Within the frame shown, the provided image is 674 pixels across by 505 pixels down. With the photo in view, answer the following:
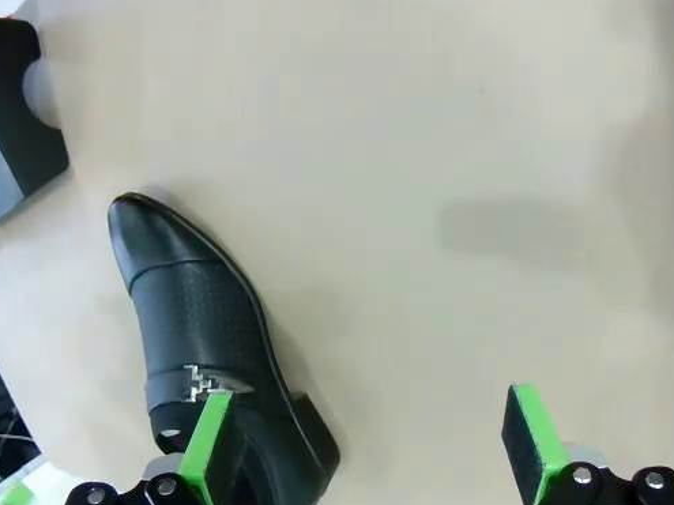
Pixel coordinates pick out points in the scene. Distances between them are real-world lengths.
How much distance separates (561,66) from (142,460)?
0.574 metres

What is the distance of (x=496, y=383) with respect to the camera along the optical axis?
289mm

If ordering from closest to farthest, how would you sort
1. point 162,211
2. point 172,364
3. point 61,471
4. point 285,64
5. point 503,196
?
point 503,196, point 285,64, point 172,364, point 162,211, point 61,471

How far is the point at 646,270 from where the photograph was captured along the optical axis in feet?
0.750

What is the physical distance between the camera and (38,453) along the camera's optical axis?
255.3cm

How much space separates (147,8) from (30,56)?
166mm

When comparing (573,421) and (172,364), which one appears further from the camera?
(172,364)

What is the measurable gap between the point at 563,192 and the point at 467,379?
0.131 metres

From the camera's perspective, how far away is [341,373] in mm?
341

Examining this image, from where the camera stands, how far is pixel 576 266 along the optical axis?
24.7 centimetres

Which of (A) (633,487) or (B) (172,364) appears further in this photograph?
(B) (172,364)

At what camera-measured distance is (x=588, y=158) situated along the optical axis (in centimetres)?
22.8

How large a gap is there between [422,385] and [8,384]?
721 mm

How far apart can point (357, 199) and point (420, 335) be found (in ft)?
0.306

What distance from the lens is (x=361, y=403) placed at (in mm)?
341

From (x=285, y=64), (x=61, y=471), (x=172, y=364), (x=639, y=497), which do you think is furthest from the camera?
(x=61, y=471)

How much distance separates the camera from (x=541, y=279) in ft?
0.846

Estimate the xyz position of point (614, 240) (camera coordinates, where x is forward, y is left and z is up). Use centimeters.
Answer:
(23.3, -14.6, 0.7)

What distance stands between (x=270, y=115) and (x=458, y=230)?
138 mm

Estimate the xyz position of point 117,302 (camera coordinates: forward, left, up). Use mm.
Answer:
(440, 210, -47)

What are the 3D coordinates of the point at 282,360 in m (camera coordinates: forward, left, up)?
(0.362, 0.041, -0.080)

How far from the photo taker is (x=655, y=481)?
0.258 feet
